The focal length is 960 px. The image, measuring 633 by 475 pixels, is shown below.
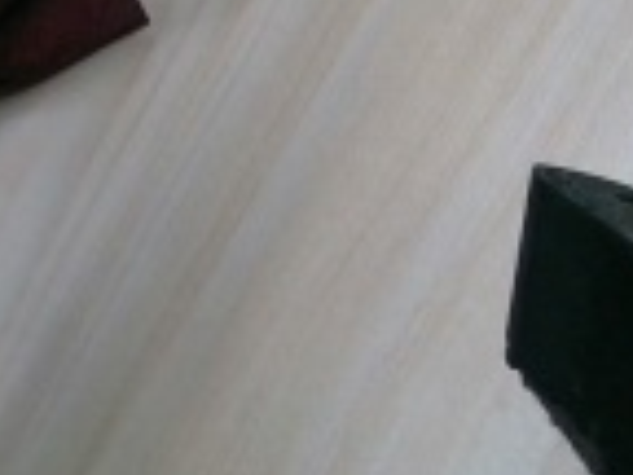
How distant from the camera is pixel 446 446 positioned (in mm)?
217

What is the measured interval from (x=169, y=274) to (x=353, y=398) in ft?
0.159

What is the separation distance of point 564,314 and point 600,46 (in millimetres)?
149

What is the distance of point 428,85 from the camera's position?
226mm

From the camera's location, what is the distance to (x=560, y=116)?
0.229m

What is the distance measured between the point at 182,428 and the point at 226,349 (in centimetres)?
2.0

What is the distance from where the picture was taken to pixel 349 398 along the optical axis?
0.216 m

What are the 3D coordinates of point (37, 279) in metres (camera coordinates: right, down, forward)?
(-0.063, 0.010, 0.209)

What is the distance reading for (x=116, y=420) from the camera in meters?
0.208

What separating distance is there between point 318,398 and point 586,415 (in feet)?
0.405

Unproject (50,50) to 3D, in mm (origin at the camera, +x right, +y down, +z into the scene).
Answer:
(-61, -43, 210)

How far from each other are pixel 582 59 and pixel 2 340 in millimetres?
148

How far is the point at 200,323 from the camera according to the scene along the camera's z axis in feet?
0.699

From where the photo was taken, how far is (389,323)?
8.61 inches

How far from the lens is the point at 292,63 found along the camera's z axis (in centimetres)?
22.3

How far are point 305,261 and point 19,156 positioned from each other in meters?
0.070

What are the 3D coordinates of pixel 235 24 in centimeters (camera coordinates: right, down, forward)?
(-1.9, -5.0, 22.2)

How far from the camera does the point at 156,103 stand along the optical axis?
0.714ft
